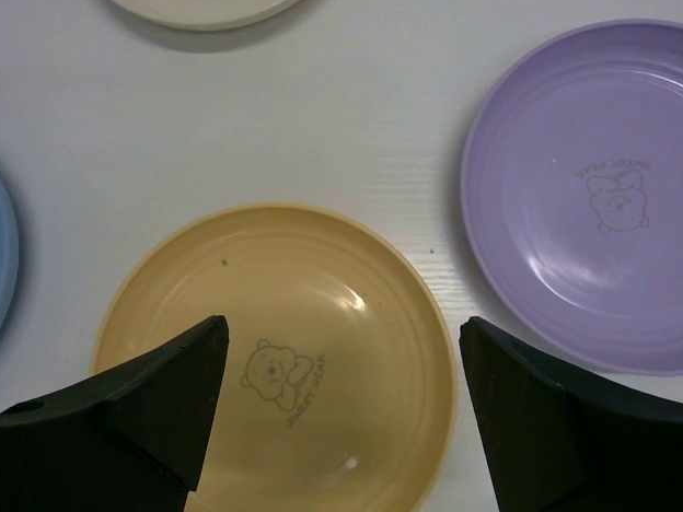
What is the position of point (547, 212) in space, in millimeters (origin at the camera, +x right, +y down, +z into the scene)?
(121, -25, 250)

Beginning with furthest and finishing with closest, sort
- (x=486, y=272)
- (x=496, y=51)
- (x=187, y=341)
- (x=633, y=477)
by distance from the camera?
(x=496, y=51)
(x=486, y=272)
(x=187, y=341)
(x=633, y=477)

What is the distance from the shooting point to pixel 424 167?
263mm

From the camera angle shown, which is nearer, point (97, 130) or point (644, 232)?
point (644, 232)

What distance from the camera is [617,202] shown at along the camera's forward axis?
0.25m

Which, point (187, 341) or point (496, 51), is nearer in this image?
point (187, 341)

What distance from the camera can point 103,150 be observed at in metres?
0.28

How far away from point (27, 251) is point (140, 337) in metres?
0.10

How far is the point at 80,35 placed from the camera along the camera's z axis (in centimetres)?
29.2

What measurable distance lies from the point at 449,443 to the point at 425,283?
83mm

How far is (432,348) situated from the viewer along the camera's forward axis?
0.771 feet

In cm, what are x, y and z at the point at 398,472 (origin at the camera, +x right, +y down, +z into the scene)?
(3.1, 11.8, 23.2)

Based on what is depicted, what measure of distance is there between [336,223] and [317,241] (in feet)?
0.06

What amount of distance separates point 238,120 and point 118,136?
0.257 feet

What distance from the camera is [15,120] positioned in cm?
28.6

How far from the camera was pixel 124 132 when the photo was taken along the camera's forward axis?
0.28m

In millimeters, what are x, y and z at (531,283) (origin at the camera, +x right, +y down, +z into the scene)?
(108, 16, 242)

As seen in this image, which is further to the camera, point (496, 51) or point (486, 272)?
point (496, 51)

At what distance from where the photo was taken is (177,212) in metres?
0.27

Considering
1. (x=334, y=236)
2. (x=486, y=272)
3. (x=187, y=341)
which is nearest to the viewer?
(x=187, y=341)

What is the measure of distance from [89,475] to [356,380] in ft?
0.60

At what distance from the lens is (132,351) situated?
24.7 centimetres

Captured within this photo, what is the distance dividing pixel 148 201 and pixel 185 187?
2.5 centimetres
